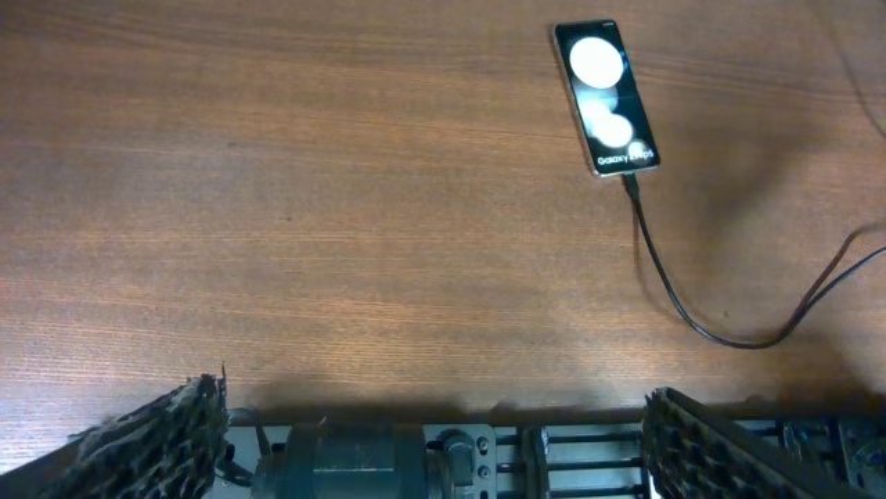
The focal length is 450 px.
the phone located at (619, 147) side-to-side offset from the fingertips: Right 169 millimetres.
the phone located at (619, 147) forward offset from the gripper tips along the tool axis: 363 millimetres.
